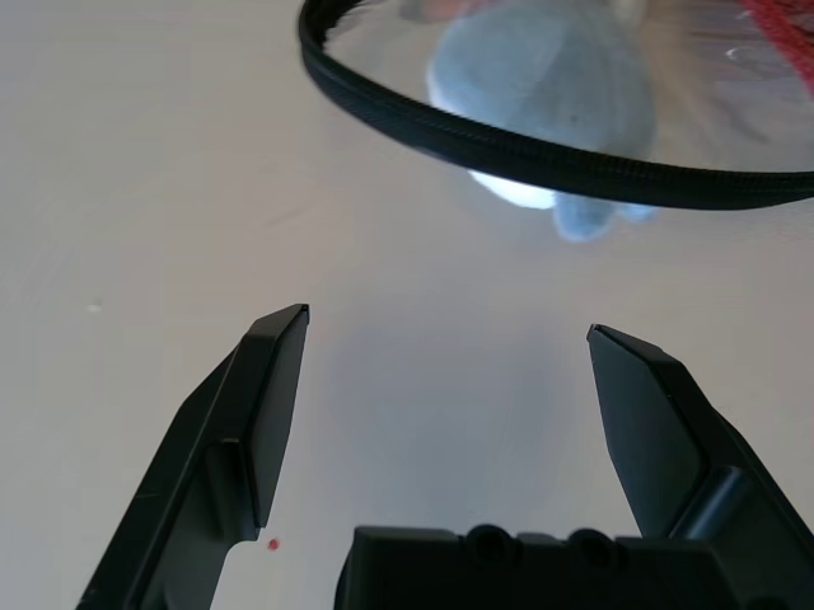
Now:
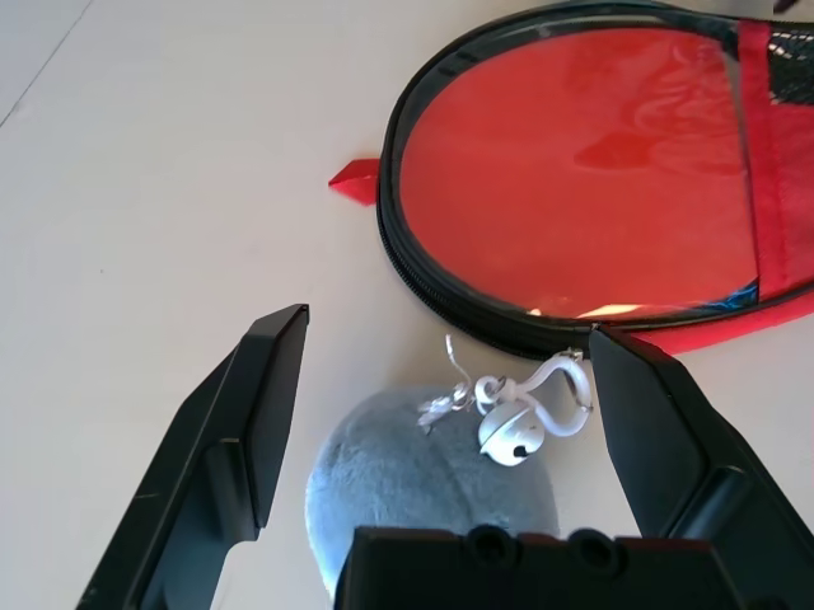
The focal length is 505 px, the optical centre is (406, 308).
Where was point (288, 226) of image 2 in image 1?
out of view
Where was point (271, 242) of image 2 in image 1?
out of view
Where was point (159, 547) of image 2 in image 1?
on the gripper
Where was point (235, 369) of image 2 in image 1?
on the gripper
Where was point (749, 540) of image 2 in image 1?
on the gripper
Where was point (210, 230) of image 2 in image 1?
out of view
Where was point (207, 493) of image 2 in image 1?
on the gripper
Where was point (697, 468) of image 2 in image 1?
on the gripper
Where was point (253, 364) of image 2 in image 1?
on the gripper
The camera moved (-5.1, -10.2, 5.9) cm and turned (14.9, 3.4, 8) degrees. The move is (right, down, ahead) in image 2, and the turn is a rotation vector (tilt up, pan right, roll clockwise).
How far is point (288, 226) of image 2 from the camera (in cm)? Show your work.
In image 1: out of view, so can't triangulate
Depth by eye ~ 25.0 cm
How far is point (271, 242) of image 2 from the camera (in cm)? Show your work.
In image 1: out of view, so can't triangulate
Depth by eye ~ 24.9 cm
